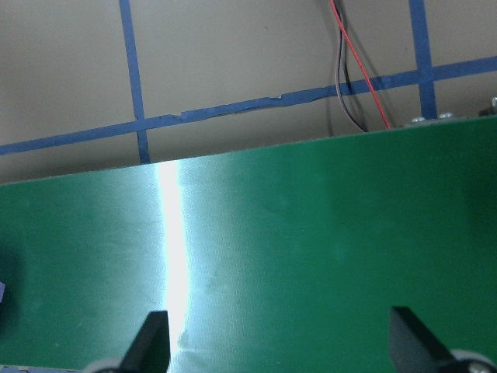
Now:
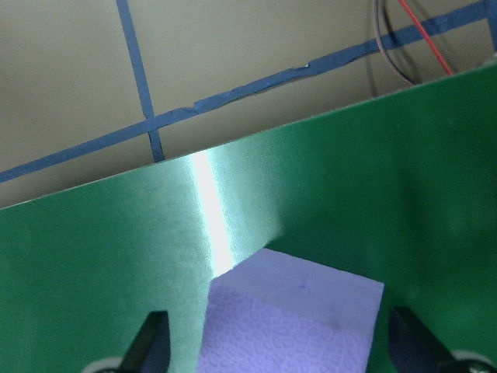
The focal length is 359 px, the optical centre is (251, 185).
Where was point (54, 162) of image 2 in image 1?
[43, 145]
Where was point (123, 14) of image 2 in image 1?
[125, 24]
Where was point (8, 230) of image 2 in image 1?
[2, 205]
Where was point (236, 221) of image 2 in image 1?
[210, 220]
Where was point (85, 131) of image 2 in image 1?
[77, 122]
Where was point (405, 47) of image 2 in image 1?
[357, 95]
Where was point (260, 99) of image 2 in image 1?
[238, 118]
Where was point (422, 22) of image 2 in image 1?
[371, 79]
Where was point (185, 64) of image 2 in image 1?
[177, 78]
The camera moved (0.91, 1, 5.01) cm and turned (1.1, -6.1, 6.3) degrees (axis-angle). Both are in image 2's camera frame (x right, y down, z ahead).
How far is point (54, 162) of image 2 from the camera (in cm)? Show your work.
In image 1: (43, 145)
Lens distortion: small
Without the rotation = (43, 145) rotated by (-1.1, 6.1, -6.3) degrees = (89, 174)
Parallax in x = 89 - 54 = 35 px
Pixels from centre = 89 - 251 = -162 px
Depth = (focal length * move right - pixels from centre * move ahead) / parallax = (359 * 0.91 - (-162) * 5.01) / 35 = (326.69 - (-811.62)) / 35 = 1138.31 / 35 = 32.5 cm
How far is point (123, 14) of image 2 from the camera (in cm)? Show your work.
In image 1: (125, 24)
Lens distortion: small
Without the rotation = (125, 24) rotated by (-1.1, 6.1, -6.3) degrees = (152, 49)
Parallax in y = 49 - 14 = 35 px
Pixels from centre = 49 - 185 = -136 px
Depth = (focal length * move down - pixels from centre * move ahead) / parallax = (359 * 1 - (-136) * 5.01) / 35 = (359 - (-681.36)) / 35 = 1040.36 / 35 = 29.7 cm
